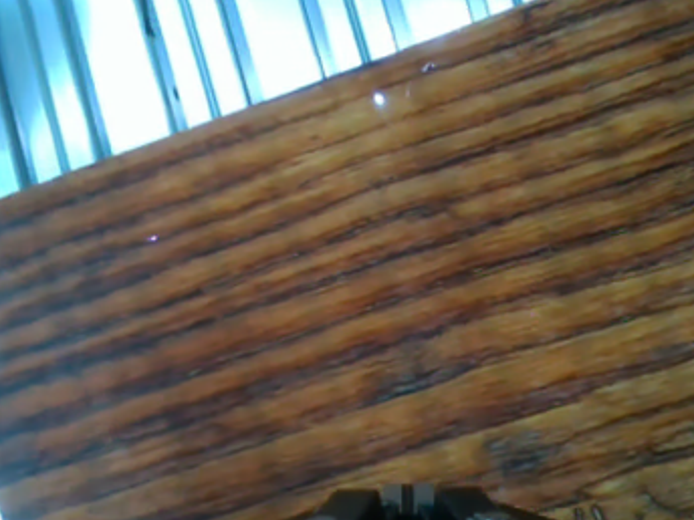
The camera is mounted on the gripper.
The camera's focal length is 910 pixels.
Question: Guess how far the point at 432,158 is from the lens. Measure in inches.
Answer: 17.3

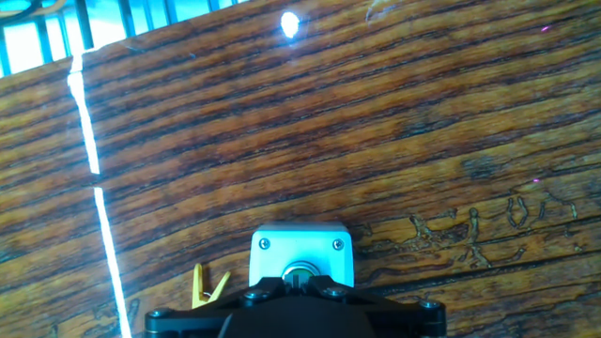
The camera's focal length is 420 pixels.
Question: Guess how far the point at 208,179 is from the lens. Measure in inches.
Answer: 15.0

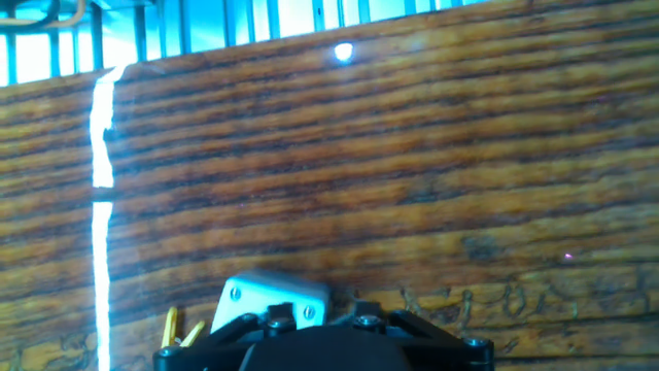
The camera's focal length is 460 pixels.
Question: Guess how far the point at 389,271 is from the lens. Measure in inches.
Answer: 15.3

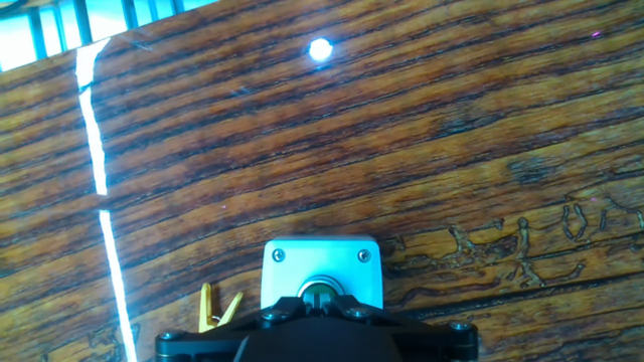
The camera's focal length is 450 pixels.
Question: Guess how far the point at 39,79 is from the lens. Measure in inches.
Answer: 14.7

